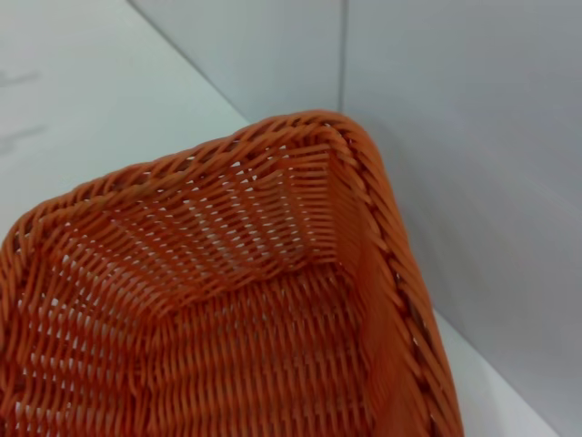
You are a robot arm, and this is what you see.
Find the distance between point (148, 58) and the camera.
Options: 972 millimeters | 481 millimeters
481 millimeters
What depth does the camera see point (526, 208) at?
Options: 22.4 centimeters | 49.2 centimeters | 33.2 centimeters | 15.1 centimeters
22.4 centimeters
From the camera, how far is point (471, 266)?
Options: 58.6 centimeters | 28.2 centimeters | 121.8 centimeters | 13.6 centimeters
28.2 centimeters
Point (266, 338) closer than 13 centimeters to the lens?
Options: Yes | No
No
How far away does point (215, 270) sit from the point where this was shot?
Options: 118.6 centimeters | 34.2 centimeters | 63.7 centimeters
34.2 centimeters
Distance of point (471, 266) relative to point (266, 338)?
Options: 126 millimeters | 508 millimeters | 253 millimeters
126 millimeters
